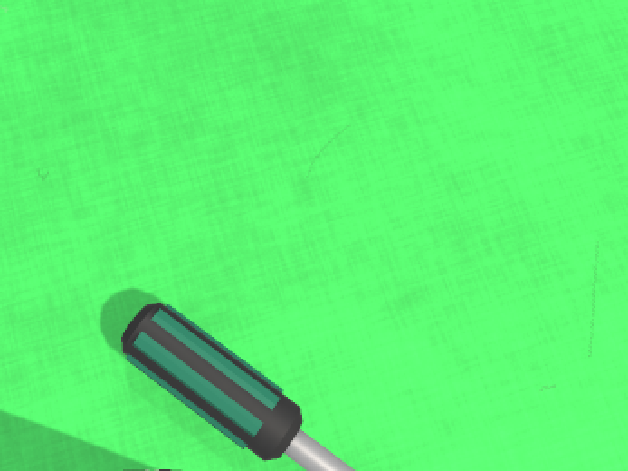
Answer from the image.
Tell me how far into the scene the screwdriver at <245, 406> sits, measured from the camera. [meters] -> Approximately 0.224 m.
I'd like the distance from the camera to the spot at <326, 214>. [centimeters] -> Approximately 26.0 cm.
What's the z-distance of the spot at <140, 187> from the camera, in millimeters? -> Approximately 254 mm.
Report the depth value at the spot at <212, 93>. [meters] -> Approximately 0.264 m.
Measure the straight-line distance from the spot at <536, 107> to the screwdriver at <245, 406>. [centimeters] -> Approximately 15.1 cm.
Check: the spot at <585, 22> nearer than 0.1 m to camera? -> No.
